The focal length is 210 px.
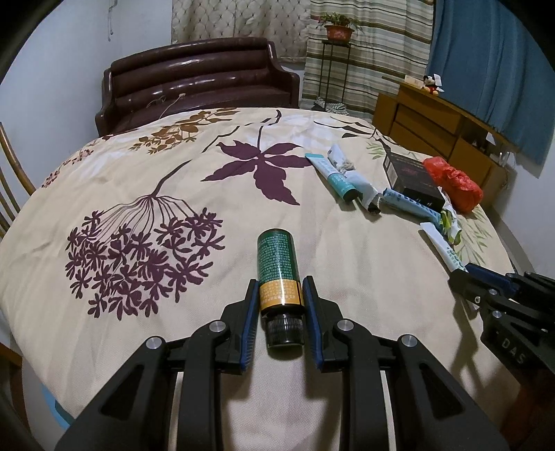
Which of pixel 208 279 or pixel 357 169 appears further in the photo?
pixel 357 169

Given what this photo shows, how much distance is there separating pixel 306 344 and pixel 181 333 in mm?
69

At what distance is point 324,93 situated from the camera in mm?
1953

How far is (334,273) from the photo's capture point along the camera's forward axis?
136 mm

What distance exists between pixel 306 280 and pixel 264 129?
0.249m

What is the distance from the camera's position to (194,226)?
0.509ft

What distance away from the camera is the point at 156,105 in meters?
1.416

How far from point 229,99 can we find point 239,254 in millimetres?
1813

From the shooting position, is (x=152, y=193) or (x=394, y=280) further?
(x=152, y=193)

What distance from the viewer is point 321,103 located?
1.923 metres

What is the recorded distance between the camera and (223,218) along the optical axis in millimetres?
163

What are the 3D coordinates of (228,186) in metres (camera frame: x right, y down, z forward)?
(-0.049, -0.043, 0.191)

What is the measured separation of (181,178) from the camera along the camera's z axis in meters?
0.198

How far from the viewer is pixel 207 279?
126 mm

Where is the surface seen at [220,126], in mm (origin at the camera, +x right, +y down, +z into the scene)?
(-95, -169, 296)

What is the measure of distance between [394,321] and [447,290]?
0.061 meters
